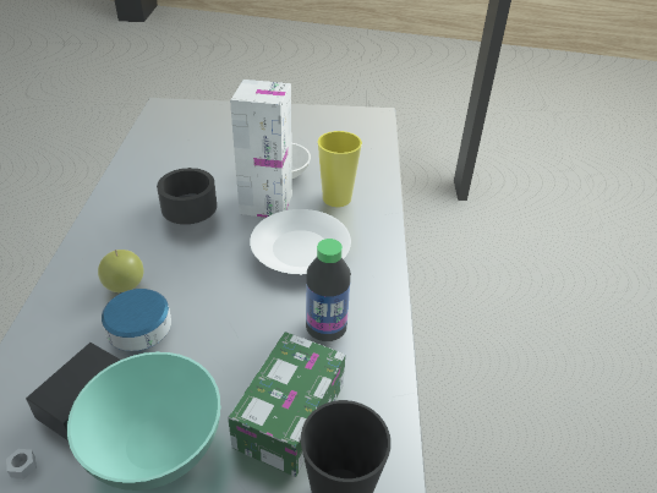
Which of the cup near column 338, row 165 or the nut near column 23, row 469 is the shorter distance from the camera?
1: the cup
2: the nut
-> 2
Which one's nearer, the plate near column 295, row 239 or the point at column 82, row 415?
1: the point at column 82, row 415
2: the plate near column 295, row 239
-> 1
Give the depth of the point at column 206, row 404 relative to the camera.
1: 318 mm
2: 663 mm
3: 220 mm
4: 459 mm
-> 2
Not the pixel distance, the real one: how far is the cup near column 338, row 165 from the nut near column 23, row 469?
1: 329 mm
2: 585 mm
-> 2
